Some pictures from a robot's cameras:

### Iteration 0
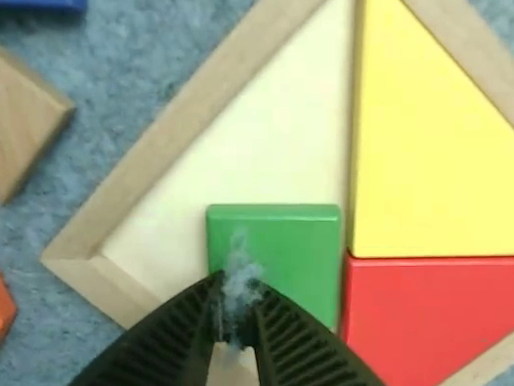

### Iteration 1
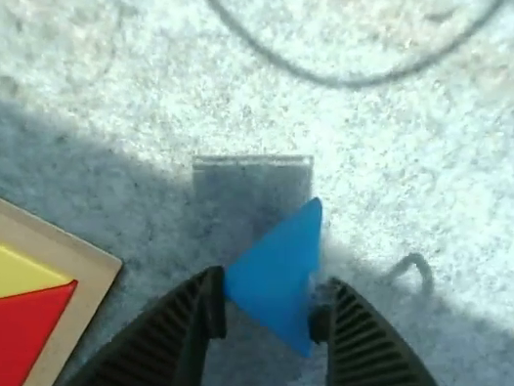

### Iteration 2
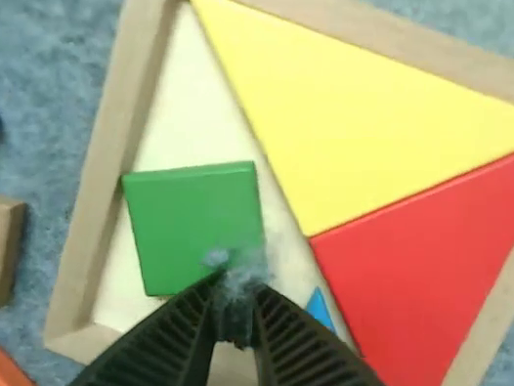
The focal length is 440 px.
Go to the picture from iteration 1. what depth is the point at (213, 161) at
140 mm.
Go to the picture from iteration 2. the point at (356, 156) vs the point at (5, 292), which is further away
The point at (5, 292).
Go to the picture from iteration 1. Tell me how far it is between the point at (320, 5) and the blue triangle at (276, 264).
73 mm.
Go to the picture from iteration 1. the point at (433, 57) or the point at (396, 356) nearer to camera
The point at (396, 356).
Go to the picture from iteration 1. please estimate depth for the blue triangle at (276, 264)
121 mm.
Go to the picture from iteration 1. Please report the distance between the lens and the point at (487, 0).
122 mm.
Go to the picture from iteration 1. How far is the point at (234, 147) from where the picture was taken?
138 mm.
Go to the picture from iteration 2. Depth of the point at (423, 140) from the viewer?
107 mm.
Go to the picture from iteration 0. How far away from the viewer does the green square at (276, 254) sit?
117 mm.
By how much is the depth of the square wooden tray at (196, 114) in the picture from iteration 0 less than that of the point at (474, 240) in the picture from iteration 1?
39 mm.
